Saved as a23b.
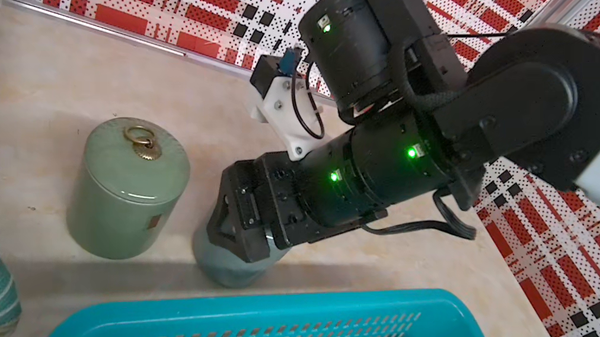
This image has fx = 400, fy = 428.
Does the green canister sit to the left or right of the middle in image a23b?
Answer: left
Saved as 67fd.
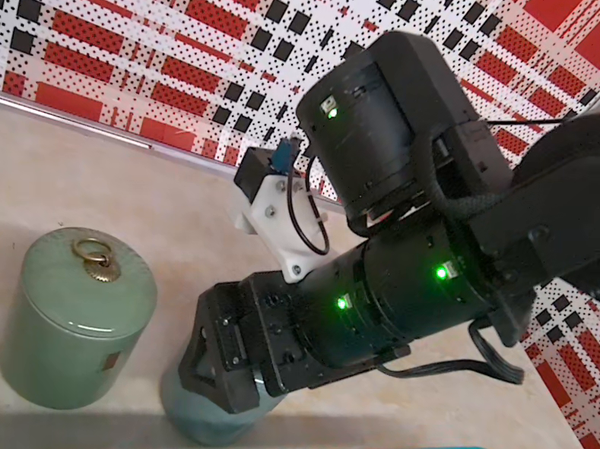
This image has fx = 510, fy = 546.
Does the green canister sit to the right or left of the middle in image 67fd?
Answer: left
